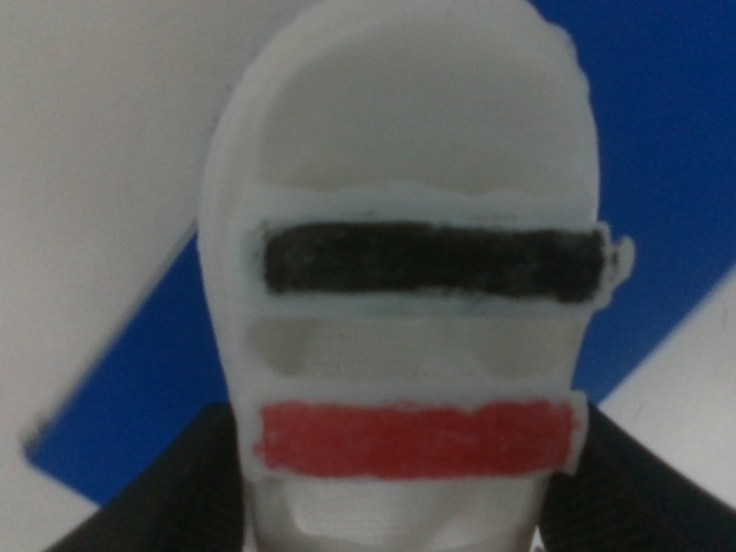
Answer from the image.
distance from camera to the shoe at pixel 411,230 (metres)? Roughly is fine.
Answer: 0.09
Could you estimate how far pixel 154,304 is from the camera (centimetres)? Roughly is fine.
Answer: 18
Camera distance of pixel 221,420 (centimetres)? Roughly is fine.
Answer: 11
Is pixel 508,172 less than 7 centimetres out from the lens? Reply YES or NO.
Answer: NO.
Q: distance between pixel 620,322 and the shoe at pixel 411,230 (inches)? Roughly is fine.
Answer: 4
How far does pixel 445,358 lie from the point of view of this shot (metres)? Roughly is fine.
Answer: 0.09
